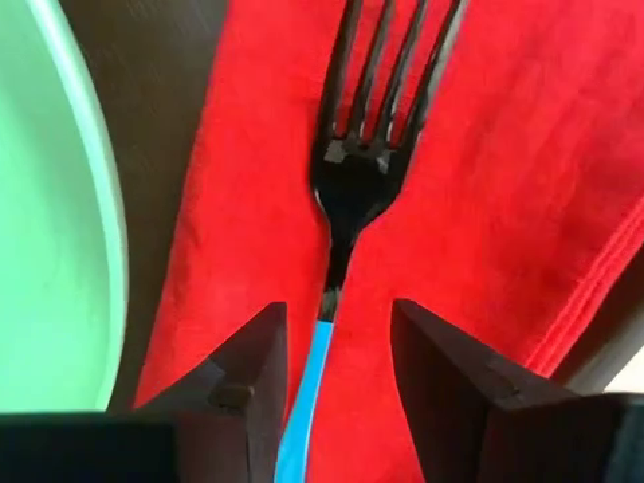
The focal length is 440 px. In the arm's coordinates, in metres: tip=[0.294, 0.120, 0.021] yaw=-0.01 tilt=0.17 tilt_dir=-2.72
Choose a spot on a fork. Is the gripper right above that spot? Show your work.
Fork: at (358, 160)
Spot straight below the gripper: (343, 279)
Error right in the picture ≈ 0.003 m
Error up in the picture ≈ 0.035 m
Picture right, in the arm's axes = (cos(yaw), sin(yaw)) = (cos(-0.01), sin(-0.01)) = (1.000, -0.010)
Picture up, in the arm's axes = (-sin(yaw), cos(yaw)) = (0.010, 1.000)
Move = error right × picture right + error up × picture up = 0.003 × (1.000, -0.010) + 0.035 × (0.010, 1.000) = (0.003, 0.035) m
New position = tip + move = (0.294, 0.120) + (0.003, 0.035) = (0.297, 0.155) m
Length of the move = √(0.003² + 0.035²) = 0.035 m
Lined up (within 0.02 m)? 0.035 ≥ 0.02, so no
